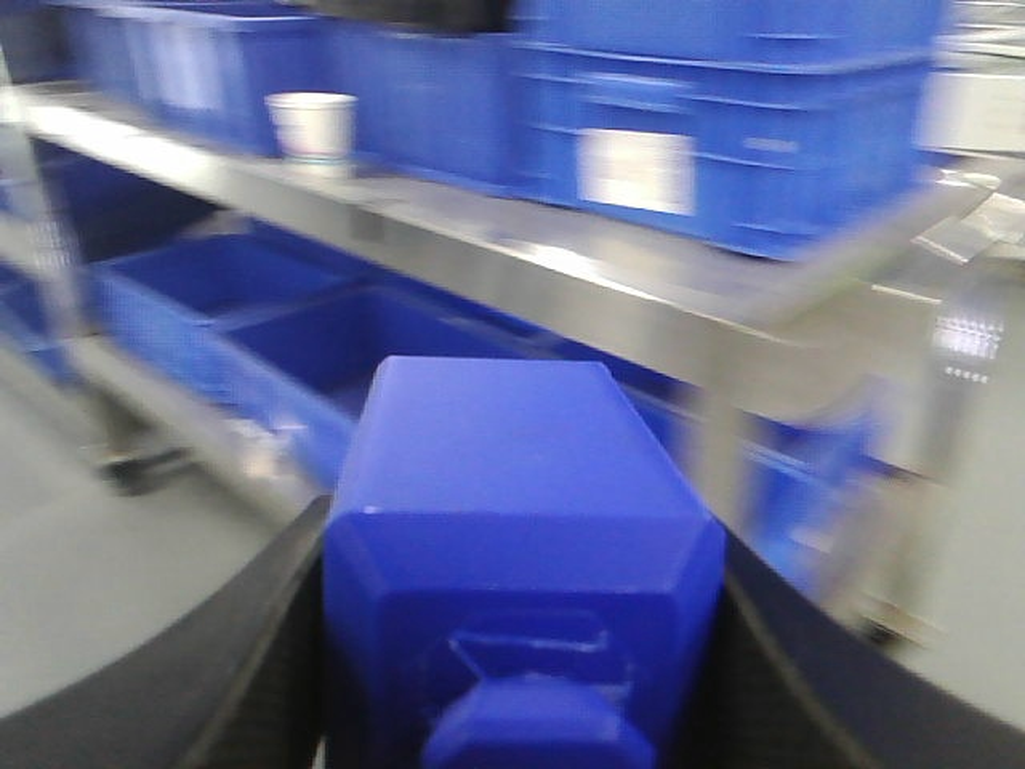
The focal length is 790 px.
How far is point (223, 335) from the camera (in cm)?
143.6
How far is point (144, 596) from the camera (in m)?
1.762
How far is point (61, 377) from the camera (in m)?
2.086
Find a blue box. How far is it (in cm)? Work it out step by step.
Location: (513, 465)
Opposite edges: (324, 562), (723, 562)
Span in the image = 723 − 324 = 399 px
True span ≈ 4.6 cm
Depth = focal length × true span / span in the image = 790 × 4.6 / 399 = 9.1 cm
